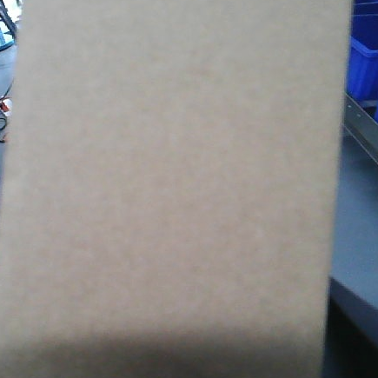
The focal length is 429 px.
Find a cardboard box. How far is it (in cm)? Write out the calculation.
Pixel: (170, 173)
Opposite edges: (4, 168), (335, 195)
Apparent size = sqrt((335 - 4)^2 + (195 - 168)^2) = 332 px
Physical size: about 5.6 cm
Distance from the camera = focal length * physical size / apparent size = 429 * 5.6 / 332 = 7.2 cm
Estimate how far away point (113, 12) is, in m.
0.07
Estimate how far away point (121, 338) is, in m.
0.07
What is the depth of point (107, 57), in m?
0.07
